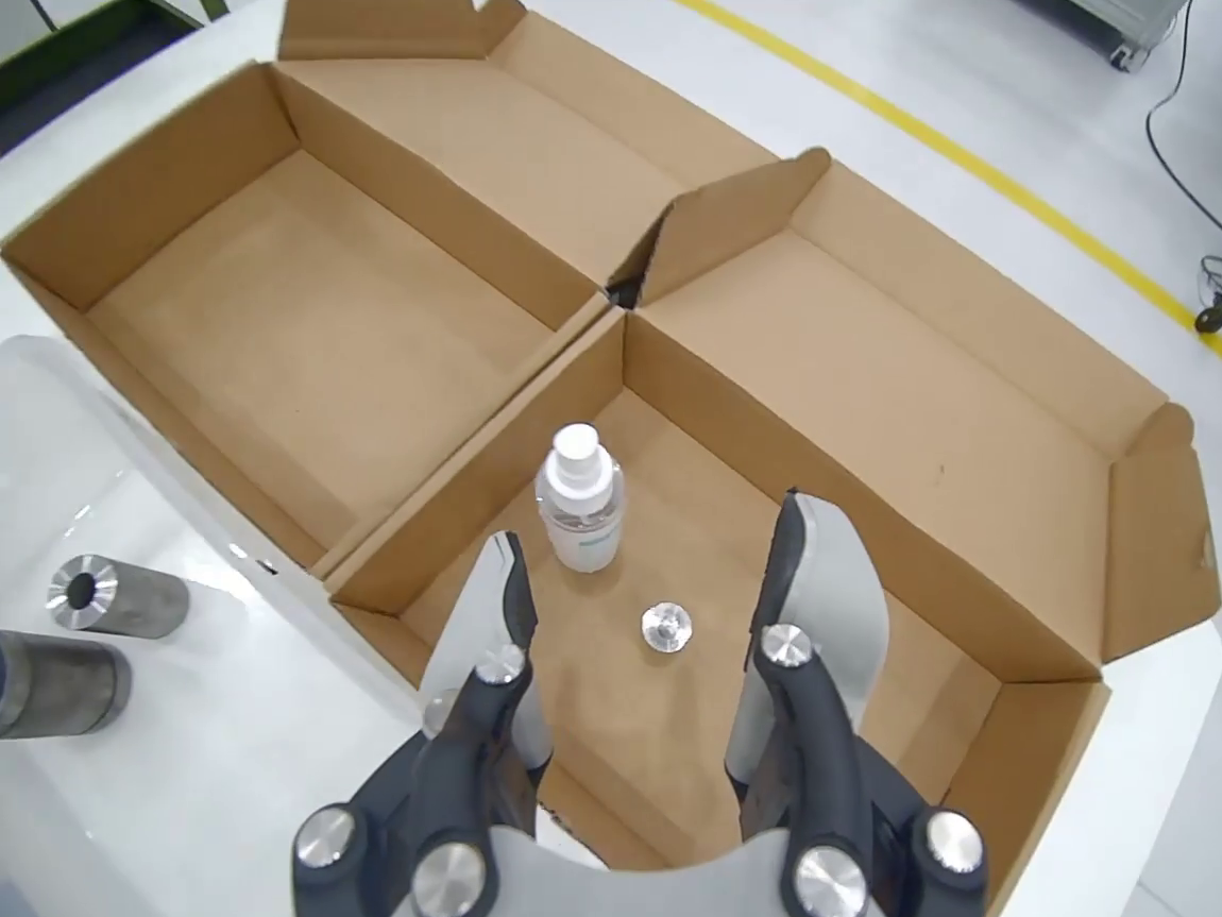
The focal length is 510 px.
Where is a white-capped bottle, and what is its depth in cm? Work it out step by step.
Pixel: (581, 511)
Opposite edges: (536, 497), (624, 497)
Size in pixels = 624 - 536 = 88 px
Real size ≈ 3.7 cm
Depth = focal length · real size / size in pixels = 510 · 3.7 / 88 = 21.4 cm
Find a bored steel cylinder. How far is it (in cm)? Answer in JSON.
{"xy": [118, 601], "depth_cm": 23.7}
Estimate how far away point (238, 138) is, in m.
0.336
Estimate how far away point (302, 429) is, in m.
0.313
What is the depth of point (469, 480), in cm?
25.9
